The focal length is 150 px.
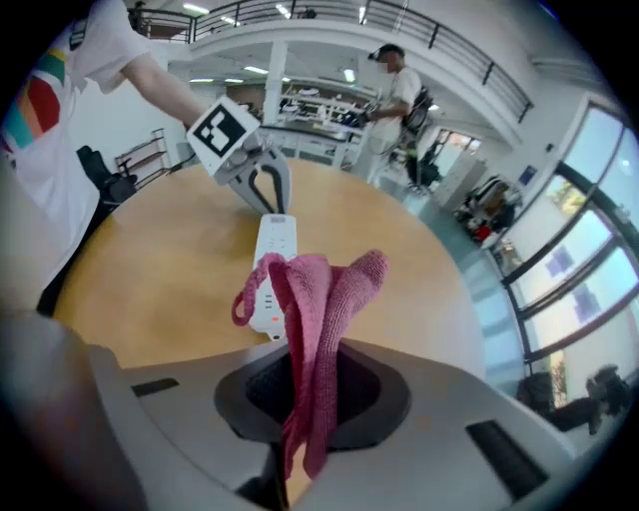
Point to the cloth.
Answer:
(314, 298)

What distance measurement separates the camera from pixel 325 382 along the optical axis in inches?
3.69
